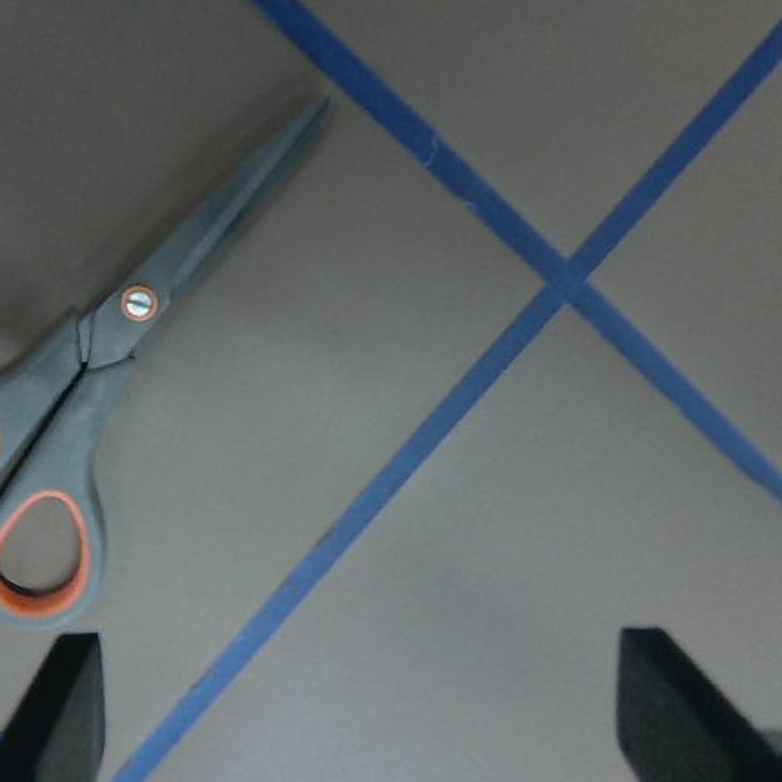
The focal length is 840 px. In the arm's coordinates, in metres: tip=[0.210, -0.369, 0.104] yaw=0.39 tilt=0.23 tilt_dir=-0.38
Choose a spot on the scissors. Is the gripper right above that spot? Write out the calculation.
Scissors: pixel (42, 410)
Going straight down, the gripper lands at: (267, 433)
Error right in the picture ≈ -0.068 m
Error up in the picture ≈ 0.016 m
Picture right, in the arm's axes = (cos(yaw), sin(yaw)) = (cos(0.39), sin(0.39)) = (0.925, 0.380)
Picture up, in the arm's axes = (-sin(yaw), cos(yaw)) = (-0.380, 0.925)
Move = error right × picture right + error up × picture up = -0.068 × (0.925, 0.380) + 0.016 × (-0.380, 0.925) = (-0.069, -0.011) m
New position = tip + move = (0.210, -0.369) + (-0.069, -0.011) = (0.141, -0.380) m
Distance to move = √((-0.069)² + (-0.011)²) = 0.070 m
Lined up (within 0.02 m)? 0.070 ≥ 0.02, so no
